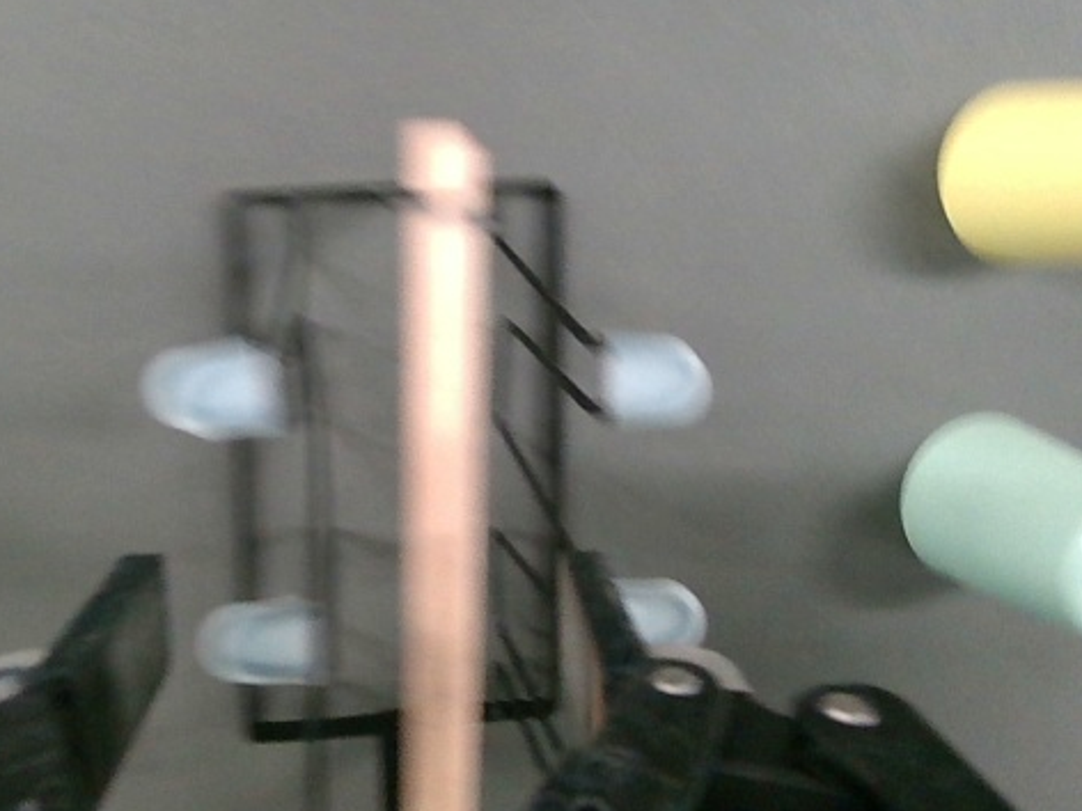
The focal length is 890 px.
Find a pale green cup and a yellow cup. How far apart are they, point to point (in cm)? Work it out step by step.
Pale green cup: at (1012, 512), depth ≈ 34.0 cm
Yellow cup: at (1041, 166), depth ≈ 33.6 cm
Offset in the image plane ≈ 13.3 cm
Depth offset = 34.0 − 33.6 = 0.4 cm
Total distance = √(offset in the image plane² + depth offset²) = √(13.3² + 0.4²) = 13.3 cm
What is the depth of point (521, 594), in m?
0.383
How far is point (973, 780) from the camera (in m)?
0.093
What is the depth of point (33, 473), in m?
0.360
